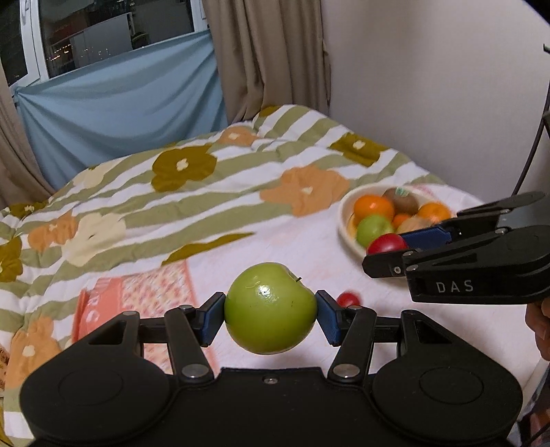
**How far does the spot at 87,240 lie from the point of view of this shot? Round it. Tell me briefly.**
68 centimeters or so.

**How far does the spot at 246,213 lie from the point of view of this shot? Round it. Tell me briefly.**
71 centimeters or so.

**How far does the spot at 374,226 lie from the point of view of this shot? Round it. Tell me briefly.**
30 centimeters or so.

**How far does the spot at 347,255 lie from the point of view of this shot? Round it. Tell me briefly.**
35 centimeters or so.

**How far does the spot at 272,435 lie from the point of view of this shot? Round it. Tell me briefly.**
4 centimeters or so.

**How far does the spot at 362,101 lie from the point of view of this shot? Round it. Tell me briefly.**
116 centimeters or so.

